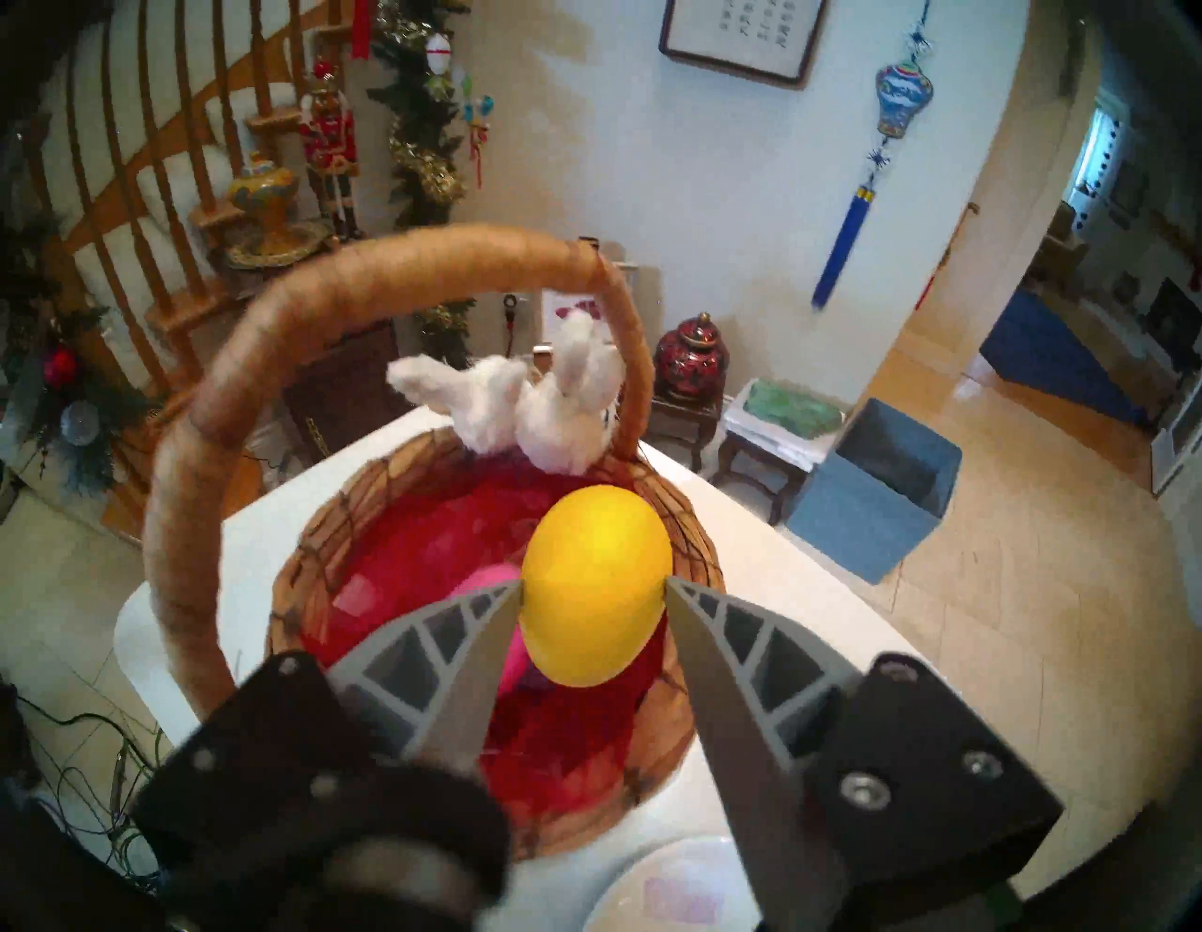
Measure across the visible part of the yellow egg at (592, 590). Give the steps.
Real size ≈ 5.8 cm
Edges: (575, 687), (611, 486)
Apparent size = sqrt((611 - 575)^2 + (687 - 486)^2) = 204 px
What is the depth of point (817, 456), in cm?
118.8
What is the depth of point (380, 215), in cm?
102.1
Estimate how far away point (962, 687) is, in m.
1.080
